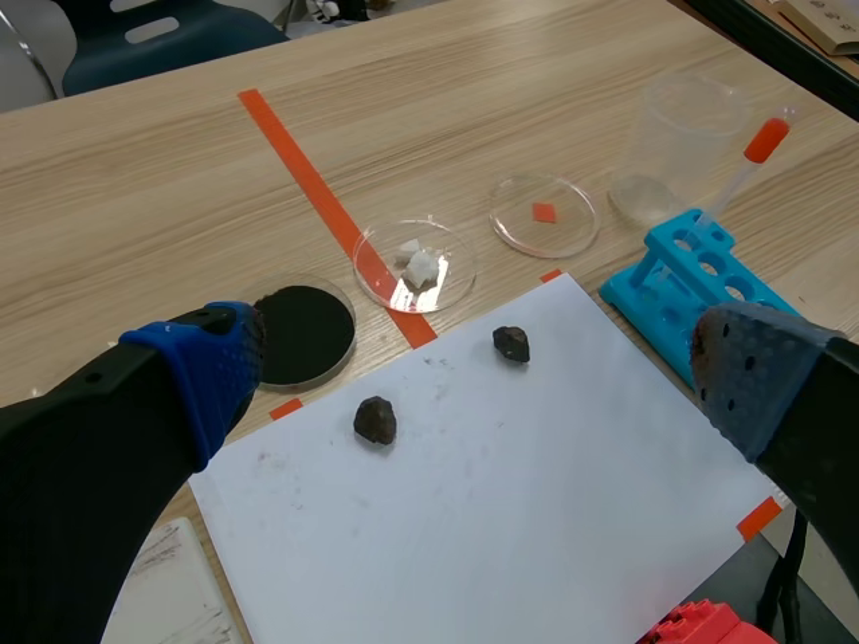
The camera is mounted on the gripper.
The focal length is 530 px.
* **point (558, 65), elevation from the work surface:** 0 millimeters
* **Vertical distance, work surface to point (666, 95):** 78 millimeters
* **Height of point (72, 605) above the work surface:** 235 millimeters
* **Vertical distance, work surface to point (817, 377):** 249 millimeters
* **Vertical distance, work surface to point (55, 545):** 242 millimeters
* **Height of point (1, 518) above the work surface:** 251 millimeters
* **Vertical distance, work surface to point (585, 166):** 0 millimeters
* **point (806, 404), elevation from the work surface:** 244 millimeters
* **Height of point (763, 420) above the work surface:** 235 millimeters
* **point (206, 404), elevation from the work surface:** 224 millimeters
